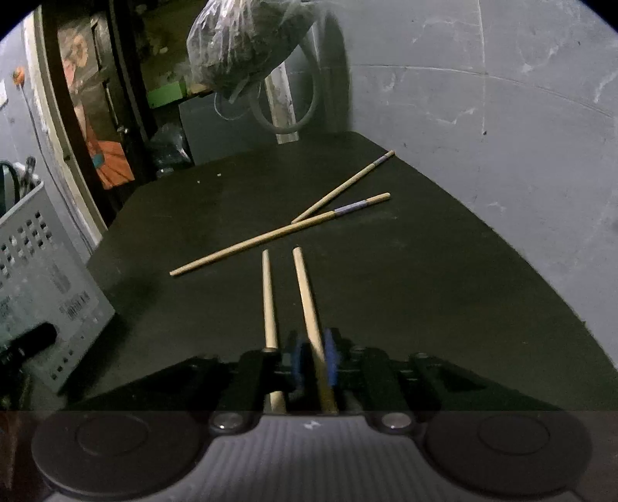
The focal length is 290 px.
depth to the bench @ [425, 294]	19.3 cm
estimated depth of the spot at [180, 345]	19.0 cm
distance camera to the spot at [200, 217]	34.2 cm
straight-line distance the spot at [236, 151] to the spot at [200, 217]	85.7 cm
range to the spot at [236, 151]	107.3 cm
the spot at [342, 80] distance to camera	51.4 cm
